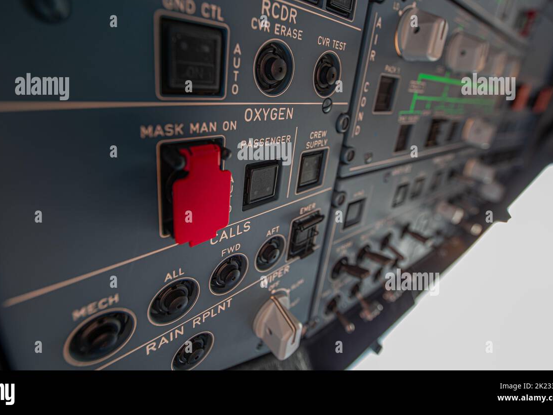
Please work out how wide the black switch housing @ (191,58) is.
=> About 1.8 cm, judging by the image.
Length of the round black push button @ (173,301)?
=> About 1.7 cm, I think.
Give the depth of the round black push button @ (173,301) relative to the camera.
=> Close to 8.9 cm.
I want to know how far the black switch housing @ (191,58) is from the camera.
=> That's 7.2 cm.
